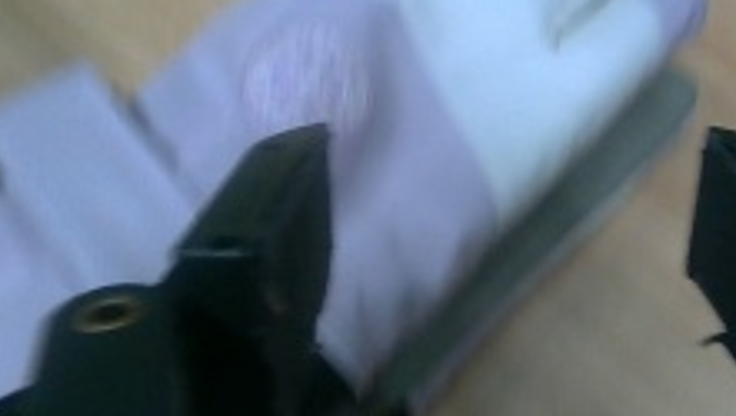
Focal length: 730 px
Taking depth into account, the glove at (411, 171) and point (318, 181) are 2.7 in apart.
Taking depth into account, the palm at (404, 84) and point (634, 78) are 2.3 in apart.
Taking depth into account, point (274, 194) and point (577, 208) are 6.2 in apart.
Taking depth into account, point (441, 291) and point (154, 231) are 2.3 in apart.
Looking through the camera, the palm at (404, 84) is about 6.6 in away.
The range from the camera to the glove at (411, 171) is 6.3 in.
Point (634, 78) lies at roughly 6.8 in from the camera.
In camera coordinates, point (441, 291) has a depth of 6.0 in.
